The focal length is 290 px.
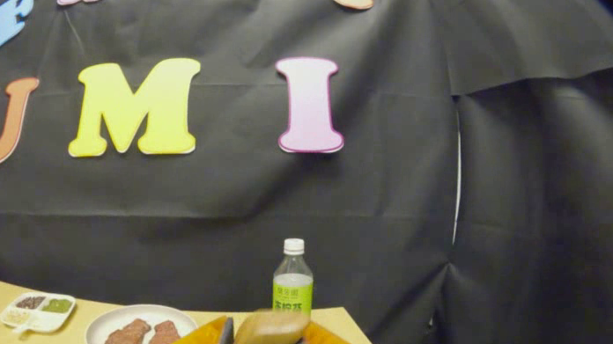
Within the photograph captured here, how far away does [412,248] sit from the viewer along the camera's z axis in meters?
0.74

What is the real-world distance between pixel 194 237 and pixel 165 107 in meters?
0.39

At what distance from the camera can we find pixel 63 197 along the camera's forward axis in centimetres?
52.5

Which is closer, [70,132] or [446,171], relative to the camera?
[70,132]

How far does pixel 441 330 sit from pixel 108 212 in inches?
42.38

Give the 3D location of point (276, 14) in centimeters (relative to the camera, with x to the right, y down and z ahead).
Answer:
(-6.6, -56.5, 75.6)

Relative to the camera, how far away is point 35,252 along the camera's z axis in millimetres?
469

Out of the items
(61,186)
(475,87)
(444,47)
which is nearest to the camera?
(61,186)

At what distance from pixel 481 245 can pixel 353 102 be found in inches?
22.75

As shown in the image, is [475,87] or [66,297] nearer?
[66,297]

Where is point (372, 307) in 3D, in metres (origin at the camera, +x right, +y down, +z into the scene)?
(0.207, 0.429, 0.712)

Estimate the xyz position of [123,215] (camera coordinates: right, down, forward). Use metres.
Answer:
(-0.450, 0.111, 0.586)

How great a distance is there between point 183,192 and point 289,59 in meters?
0.50

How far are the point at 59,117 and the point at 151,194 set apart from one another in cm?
38.2

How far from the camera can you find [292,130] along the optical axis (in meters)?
0.72

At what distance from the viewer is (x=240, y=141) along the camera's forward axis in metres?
0.69

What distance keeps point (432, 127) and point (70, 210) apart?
104.3cm

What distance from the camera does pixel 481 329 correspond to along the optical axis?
1.909ft

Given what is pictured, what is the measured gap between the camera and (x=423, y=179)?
76.1 cm

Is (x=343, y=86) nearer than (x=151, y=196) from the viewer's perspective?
No

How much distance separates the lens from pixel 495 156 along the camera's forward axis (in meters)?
0.67

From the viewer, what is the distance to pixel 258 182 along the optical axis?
681 millimetres

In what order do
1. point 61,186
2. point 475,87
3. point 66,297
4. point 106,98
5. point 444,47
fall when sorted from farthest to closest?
1. point 444,47
2. point 475,87
3. point 106,98
4. point 61,186
5. point 66,297
